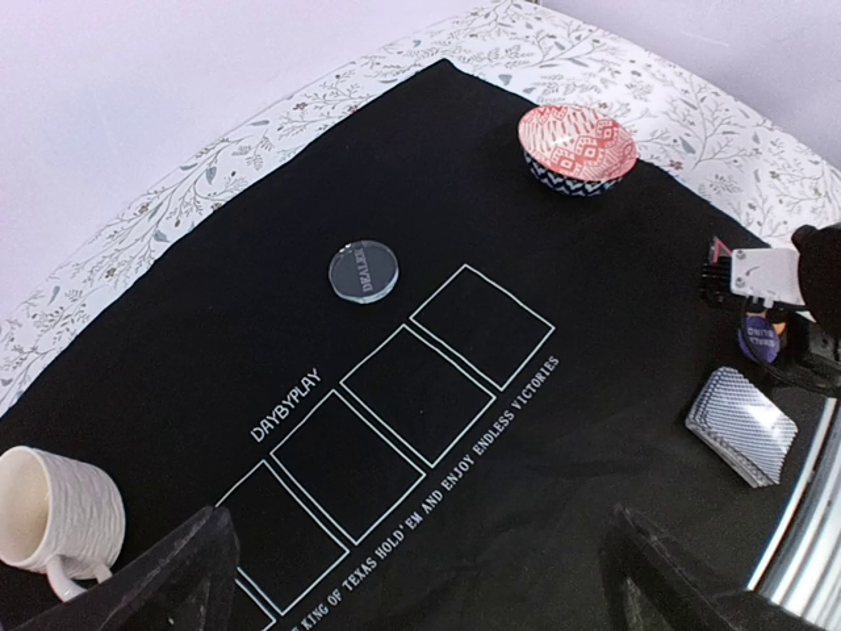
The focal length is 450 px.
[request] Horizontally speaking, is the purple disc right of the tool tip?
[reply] Yes
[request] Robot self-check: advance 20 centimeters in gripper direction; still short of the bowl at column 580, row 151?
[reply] Yes
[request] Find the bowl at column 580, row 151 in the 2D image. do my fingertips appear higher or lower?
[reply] Lower
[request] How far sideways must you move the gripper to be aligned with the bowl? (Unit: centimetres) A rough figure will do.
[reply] Right 17 centimeters
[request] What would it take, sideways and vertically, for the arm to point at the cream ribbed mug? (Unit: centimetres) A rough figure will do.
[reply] Left 24 centimeters, down 13 centimeters
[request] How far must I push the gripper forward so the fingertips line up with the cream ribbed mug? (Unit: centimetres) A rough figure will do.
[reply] Approx. 7 centimeters
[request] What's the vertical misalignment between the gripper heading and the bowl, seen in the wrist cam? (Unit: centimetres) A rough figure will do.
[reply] Up 5 centimeters
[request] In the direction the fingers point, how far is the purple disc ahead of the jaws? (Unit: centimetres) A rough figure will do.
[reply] Approx. 22 centimeters
